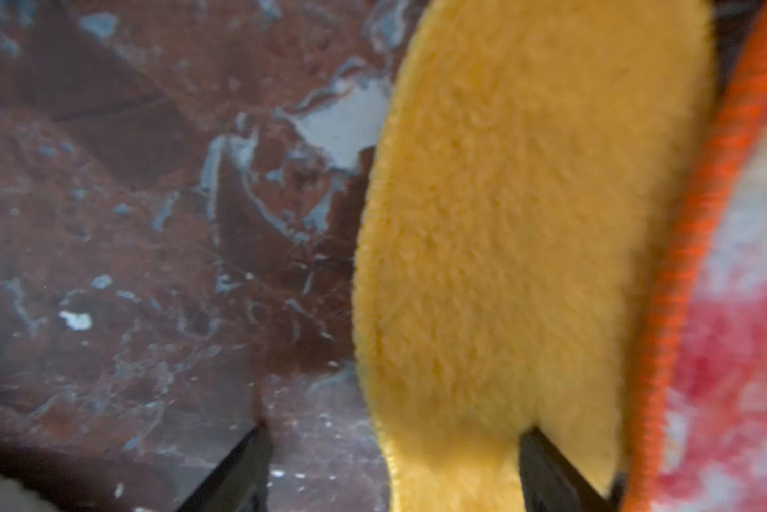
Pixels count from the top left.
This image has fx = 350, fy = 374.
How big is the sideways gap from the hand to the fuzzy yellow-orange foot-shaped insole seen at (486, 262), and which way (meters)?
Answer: Roughly 0.020 meters to the right.
